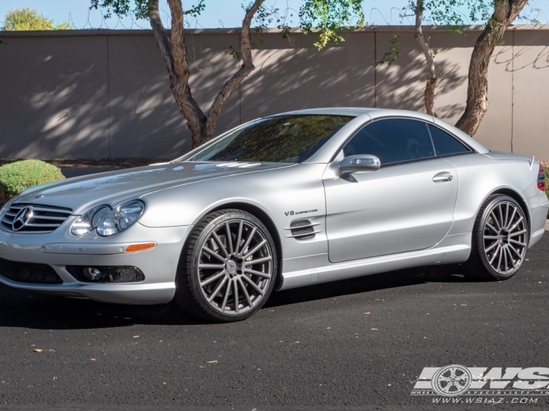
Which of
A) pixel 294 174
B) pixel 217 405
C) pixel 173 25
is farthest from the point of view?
pixel 173 25

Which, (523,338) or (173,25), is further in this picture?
(173,25)

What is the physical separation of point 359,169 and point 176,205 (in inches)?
59.9

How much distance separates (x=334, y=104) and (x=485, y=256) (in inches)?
496

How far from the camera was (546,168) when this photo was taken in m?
13.3

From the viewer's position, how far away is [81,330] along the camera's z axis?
5785mm

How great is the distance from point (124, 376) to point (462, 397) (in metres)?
1.81

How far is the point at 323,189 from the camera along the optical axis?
6.33m

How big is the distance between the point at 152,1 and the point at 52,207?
432 inches

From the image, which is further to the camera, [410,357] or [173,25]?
[173,25]

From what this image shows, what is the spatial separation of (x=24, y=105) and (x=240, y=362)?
54.7ft

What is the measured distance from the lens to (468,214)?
727cm

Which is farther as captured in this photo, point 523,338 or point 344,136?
point 344,136

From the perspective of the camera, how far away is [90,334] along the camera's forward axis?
5.68m

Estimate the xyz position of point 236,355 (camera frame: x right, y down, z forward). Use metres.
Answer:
(-0.23, 0.90, 5.10)

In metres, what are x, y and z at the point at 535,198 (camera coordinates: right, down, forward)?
(2.40, -0.06, 7.87)

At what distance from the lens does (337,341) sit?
5438 mm

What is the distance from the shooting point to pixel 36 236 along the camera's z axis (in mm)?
5753

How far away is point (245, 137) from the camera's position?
7.34 m

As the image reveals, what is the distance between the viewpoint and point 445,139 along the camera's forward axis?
7.50 m

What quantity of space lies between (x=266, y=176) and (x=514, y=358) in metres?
2.19

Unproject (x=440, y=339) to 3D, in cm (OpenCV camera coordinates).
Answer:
(107, 86, 548)

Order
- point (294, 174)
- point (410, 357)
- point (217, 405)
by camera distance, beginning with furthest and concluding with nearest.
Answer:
point (294, 174), point (410, 357), point (217, 405)
